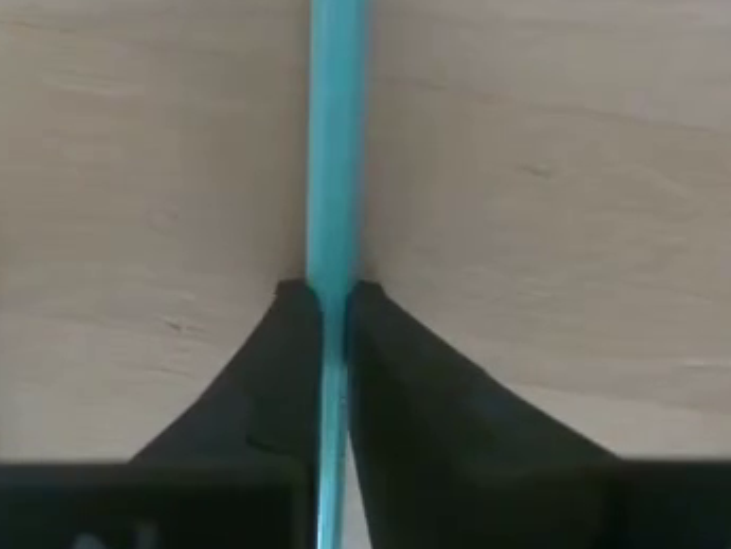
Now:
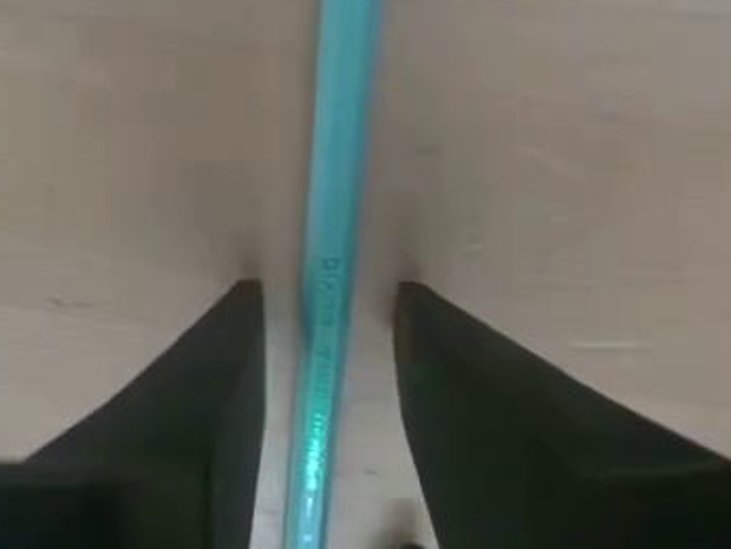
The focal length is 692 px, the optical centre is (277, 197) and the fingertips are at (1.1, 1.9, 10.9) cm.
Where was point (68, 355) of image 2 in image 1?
[174, 374]
